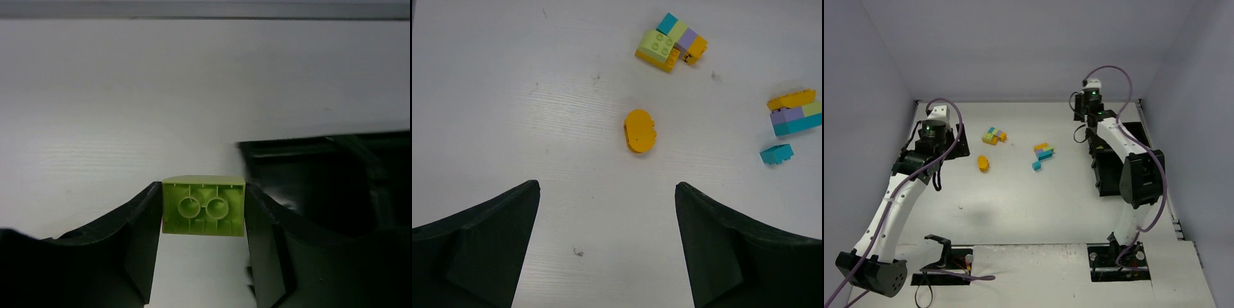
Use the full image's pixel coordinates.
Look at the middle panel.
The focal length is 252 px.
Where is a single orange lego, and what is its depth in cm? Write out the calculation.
Position in the image: (640, 131)
Endpoints: (636, 109), (643, 152)
Size in the image = √((643 - 636)² + (152 - 109)²) = 44 px
Real size ≈ 6.3 cm
Distance = focal length · real size / size in the image = 252 · 6.3 / 44 = 36.1 cm
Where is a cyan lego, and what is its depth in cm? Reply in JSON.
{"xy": [776, 154], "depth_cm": 38.1}
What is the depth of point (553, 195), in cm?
38.0
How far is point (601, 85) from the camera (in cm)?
39.5
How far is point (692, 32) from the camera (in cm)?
37.9
